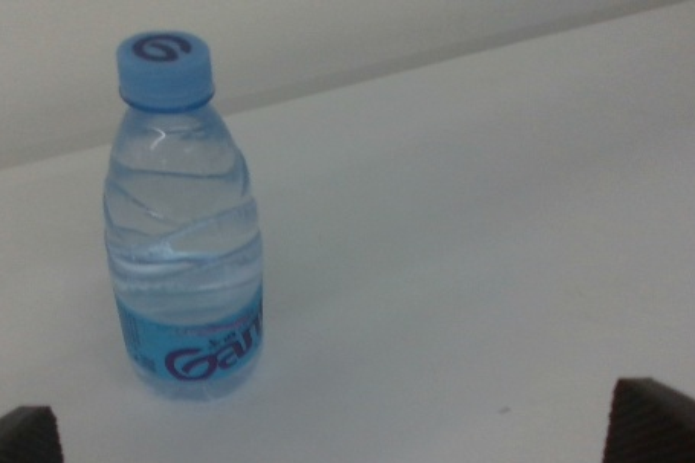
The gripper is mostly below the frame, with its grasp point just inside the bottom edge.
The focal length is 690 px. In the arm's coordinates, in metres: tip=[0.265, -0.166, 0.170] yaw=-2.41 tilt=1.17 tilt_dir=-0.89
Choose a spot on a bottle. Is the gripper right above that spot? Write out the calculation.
Bottle: pixel (181, 208)
Going straight down, the gripper lands: below the image
Error right in the image ≈ -0.043 m
Error up in the image ≈ 0.138 m
Image right, in the arm's axes = (cos(yaw), sin(yaw)) = (cos(-2.41), sin(-2.41)) = (-0.744, -0.668)
Image up, in the arm's axes = (-sin(yaw), cos(yaw)) = (0.668, -0.744)
Move = error right × image right + error up × image up = -0.043 × (-0.744, -0.668) + 0.138 × (0.668, -0.744) = (0.124, -0.074) m
Target = tip + move = (0.265, -0.166) + (0.124, -0.074) = (0.389, -0.240) m
Distance to move = √(0.124² + (-0.074)²) = 0.144 m
Lined up (within 0.02 m)? 0.144 ≥ 0.02, so no
